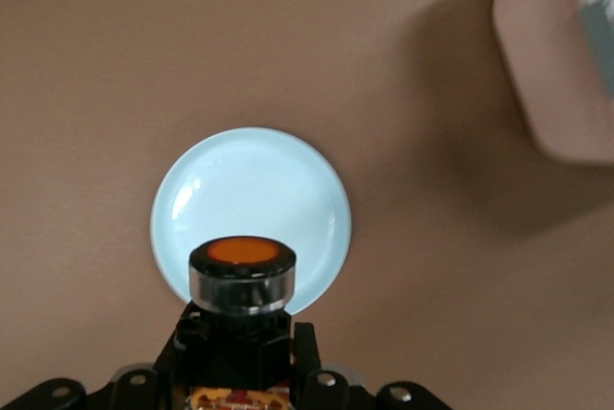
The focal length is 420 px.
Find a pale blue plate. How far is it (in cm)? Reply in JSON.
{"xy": [248, 182], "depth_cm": 40.3}
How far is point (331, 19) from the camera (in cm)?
39.9
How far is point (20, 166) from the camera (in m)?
0.398
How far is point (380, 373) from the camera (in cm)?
42.8
